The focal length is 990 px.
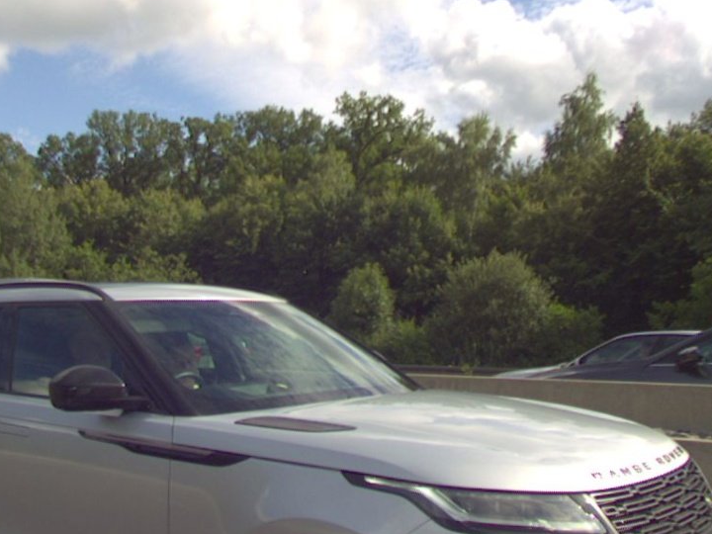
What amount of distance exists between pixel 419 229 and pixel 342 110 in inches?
1119

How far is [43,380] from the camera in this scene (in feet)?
16.3

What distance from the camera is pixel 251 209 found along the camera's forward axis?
63267mm

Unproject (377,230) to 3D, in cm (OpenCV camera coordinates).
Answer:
(99, -189, 5434)

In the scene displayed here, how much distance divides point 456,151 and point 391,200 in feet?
17.7

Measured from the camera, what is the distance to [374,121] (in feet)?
265

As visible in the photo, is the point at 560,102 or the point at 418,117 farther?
the point at 418,117

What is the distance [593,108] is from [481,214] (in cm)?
983

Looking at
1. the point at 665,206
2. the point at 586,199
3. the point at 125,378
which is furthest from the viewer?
the point at 586,199

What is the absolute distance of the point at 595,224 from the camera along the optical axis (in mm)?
48402

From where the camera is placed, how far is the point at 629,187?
154 ft

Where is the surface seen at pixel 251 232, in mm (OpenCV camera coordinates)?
(-6710, -2089, 62032)

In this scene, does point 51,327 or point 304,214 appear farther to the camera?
point 304,214

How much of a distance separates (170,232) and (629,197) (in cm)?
2966

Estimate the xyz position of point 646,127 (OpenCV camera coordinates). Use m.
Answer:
(13.17, -6.22, 48.00)

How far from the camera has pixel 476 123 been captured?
61257 millimetres

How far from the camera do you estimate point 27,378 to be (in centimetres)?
500

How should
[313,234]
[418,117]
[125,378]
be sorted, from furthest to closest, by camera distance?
1. [418,117]
2. [313,234]
3. [125,378]

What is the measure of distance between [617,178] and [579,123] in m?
12.5

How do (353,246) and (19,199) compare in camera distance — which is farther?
(19,199)

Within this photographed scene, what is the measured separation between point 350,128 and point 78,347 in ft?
249

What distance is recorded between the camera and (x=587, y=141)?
59559mm

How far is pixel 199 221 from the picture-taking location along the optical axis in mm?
64087
